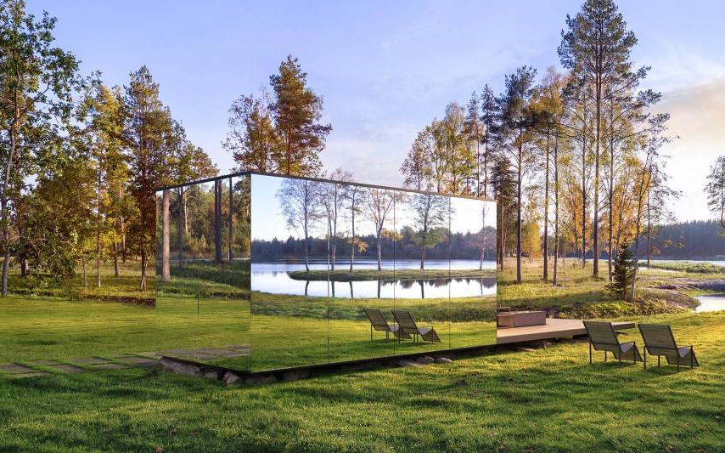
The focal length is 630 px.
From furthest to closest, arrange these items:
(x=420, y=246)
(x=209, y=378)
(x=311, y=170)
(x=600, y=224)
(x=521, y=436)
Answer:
(x=600, y=224) → (x=311, y=170) → (x=420, y=246) → (x=209, y=378) → (x=521, y=436)

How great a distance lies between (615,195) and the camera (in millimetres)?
36201

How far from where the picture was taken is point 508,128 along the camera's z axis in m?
34.1

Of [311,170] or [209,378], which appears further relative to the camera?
[311,170]

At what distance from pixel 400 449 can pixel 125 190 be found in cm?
3044

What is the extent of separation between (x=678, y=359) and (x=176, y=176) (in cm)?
2777

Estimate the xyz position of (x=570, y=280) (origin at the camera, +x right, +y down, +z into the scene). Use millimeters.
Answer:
(11833, 3095, 36111)

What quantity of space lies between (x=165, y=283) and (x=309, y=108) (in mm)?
21570

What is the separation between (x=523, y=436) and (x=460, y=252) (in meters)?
6.85

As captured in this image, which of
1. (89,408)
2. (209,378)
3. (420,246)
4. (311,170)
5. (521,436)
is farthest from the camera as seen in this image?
(311,170)

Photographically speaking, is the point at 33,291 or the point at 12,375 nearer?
the point at 12,375

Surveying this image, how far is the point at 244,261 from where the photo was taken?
10.5 meters

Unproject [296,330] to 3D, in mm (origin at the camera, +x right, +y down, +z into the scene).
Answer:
(-1154, 1815, 11059)

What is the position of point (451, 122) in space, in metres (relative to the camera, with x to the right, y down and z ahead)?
(4.70, -5.49, 33.39)

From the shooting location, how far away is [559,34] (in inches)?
1299

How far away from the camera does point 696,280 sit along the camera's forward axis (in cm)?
4598

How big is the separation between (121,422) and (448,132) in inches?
1065

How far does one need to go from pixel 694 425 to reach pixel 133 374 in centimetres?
940

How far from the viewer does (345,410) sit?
9.15 m

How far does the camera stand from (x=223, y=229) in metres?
10.8

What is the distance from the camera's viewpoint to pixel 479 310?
14.8 meters

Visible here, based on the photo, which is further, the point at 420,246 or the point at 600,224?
the point at 600,224

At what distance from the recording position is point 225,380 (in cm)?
1093
